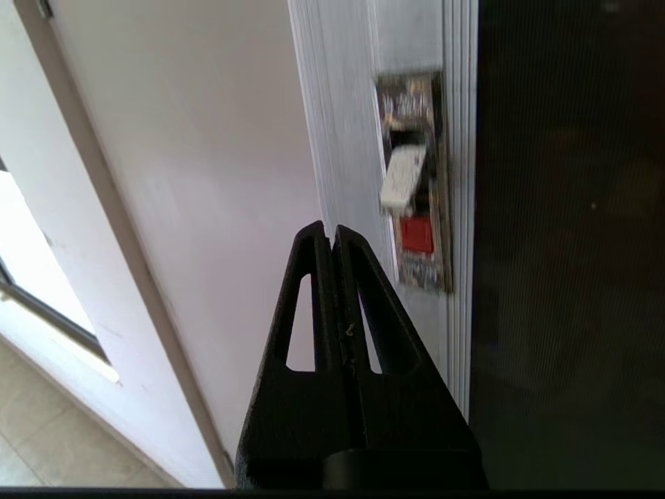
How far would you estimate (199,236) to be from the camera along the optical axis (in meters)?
0.69

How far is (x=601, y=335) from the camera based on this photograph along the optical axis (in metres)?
0.43

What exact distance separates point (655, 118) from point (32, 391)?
2.55 m

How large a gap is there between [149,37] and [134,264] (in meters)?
0.46

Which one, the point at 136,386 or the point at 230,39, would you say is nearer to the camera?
the point at 230,39

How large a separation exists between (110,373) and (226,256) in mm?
940

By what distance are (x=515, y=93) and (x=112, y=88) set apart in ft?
1.78

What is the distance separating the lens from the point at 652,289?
15.27 inches

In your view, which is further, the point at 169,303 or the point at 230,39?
the point at 169,303

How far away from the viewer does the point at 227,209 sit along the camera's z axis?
614mm

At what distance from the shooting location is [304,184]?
1.677 feet

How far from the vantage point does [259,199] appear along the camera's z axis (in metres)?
0.57

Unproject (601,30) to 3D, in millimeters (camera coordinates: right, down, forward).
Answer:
(181, -148, 323)

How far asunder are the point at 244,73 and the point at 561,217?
0.34 m

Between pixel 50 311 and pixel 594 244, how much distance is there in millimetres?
1992

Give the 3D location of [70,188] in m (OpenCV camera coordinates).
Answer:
(-0.505, -0.116, 0.822)

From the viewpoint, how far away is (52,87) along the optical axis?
2.223 ft

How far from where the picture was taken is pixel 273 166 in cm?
52.4

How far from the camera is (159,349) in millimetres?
956

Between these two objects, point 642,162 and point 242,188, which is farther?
point 242,188

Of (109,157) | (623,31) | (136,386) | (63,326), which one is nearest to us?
(623,31)

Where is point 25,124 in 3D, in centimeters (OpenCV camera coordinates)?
(-58.6, -23.9, 80.7)

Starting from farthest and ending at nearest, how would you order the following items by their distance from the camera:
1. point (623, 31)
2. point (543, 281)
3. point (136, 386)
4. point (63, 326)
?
point (63, 326) → point (136, 386) → point (543, 281) → point (623, 31)
